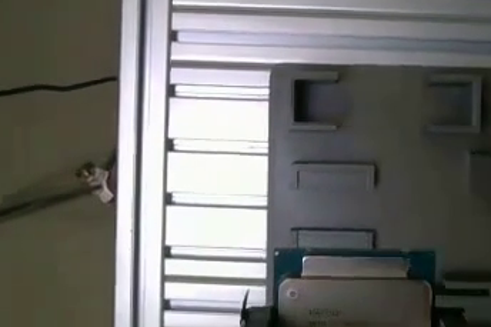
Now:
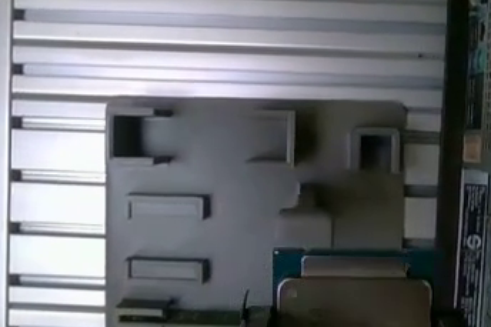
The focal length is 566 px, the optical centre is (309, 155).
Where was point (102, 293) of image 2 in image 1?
[261, 265]
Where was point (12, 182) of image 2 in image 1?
[167, 151]
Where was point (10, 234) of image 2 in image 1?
[166, 205]
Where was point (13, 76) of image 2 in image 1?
[171, 43]
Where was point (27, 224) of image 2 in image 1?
[180, 195]
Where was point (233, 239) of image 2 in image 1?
[399, 209]
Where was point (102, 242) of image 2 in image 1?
[261, 212]
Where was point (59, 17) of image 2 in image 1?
out of view
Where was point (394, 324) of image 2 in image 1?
moved
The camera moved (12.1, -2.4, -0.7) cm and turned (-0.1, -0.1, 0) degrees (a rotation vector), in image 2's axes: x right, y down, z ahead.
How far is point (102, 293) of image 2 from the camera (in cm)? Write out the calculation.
In image 1: (261, 265)
Lens distortion: small
Corrected for the turn = (261, 265) rotated by (0.1, 0.1, 0) degrees = (262, 264)
Parallax in x = 262 - 102 = 160 px
Pixels from centre = 262 - 309 = -47 px
Depth = (focal length × move right - pixels from centre × move ahead) / parallax = (566 × 12.1 - (-47) × (-0.7)) / 160 = (6848.6 - 32.9) / 160 = 6815.7 / 160 = 42.6 cm
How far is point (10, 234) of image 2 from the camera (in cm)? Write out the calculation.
In image 1: (166, 205)
Lens distortion: small
Corrected for the turn = (166, 205) rotated by (0.1, 0.1, 0) degrees = (167, 204)
Parallax in x = 167 - 10 = 157 px
Pixels from centre = 167 - 309 = -142 px
Depth = (focal length × move right - pixels from centre × move ahead) / parallax = (566 × 12.1 - (-142) × (-0.7)) / 157 = (6848.6 - 99.4) / 157 = 6749.2 / 157 = 43.0 cm
